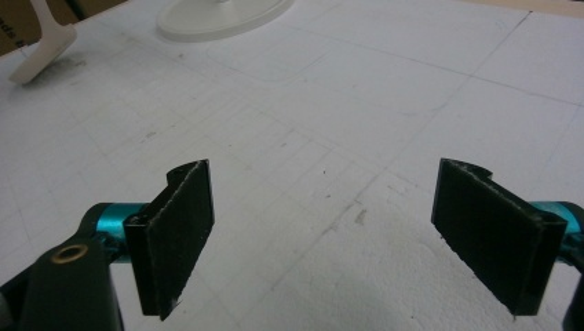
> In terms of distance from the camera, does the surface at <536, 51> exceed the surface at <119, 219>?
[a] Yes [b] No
[a]
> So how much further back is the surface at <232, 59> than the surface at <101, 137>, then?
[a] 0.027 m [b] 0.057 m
[b]
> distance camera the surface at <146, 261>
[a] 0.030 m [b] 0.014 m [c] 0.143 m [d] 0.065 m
[d]
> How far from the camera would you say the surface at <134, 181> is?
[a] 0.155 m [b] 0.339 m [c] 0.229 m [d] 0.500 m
[c]
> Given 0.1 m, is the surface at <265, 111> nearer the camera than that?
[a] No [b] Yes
[a]
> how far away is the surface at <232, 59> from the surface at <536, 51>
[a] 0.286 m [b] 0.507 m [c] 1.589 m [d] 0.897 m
[a]
